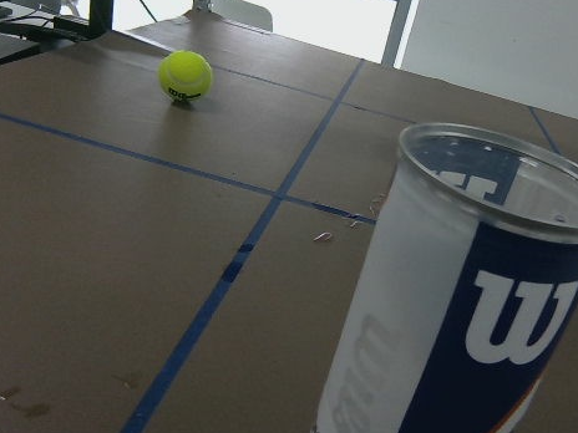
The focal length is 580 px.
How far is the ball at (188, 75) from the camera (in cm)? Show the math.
Real size ≈ 6.7 cm
Edge pixels: (158, 75), (212, 75)
Size in the image = 212 - 158 = 54 px
Depth = focal length * real size / size in the image = 580 * 6.7 / 54 = 72.0 cm
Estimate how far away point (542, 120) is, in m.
1.232
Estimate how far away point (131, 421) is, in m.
0.315
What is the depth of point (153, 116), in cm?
70.3
